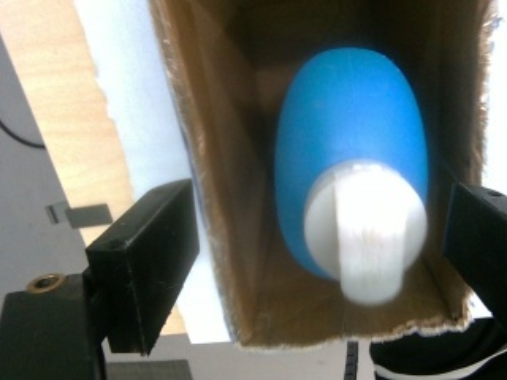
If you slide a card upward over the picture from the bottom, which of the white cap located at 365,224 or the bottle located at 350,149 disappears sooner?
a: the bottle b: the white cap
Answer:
b
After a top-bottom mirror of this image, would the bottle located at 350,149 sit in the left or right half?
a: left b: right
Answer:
b
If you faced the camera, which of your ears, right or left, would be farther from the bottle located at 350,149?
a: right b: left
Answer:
a
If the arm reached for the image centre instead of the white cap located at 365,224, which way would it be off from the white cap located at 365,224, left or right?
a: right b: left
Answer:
b
